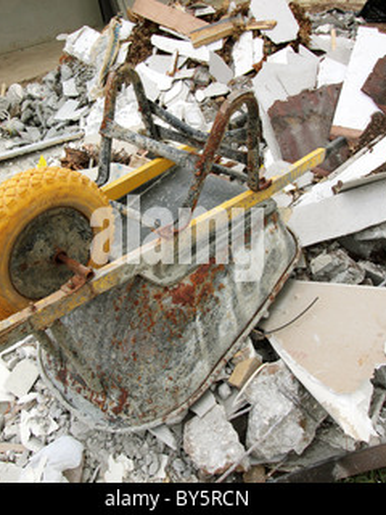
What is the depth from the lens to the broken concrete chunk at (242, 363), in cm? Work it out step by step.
Opposite edges: (255, 349), (227, 383)
Physical span parallel to the image plane ≈ 25.4 cm
Span in pixels = sqrt((255 - 227)^2 + (383 - 349)^2) = 44 px
Focal length ≈ 470 px
Depth = focal length * physical span / span in pixels = 470 * 25.4 / 44 = 271.3 cm
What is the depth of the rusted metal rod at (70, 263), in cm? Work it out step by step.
Opposite edges: (54, 253), (91, 276)
Physical span parallel to the image plane ≈ 18.7 cm
Span in pixels = sqrt((91 - 54)^2 + (276 - 253)^2) = 44 px
Depth = focal length * physical span / span in pixels = 470 * 18.7 / 44 = 199.8 cm
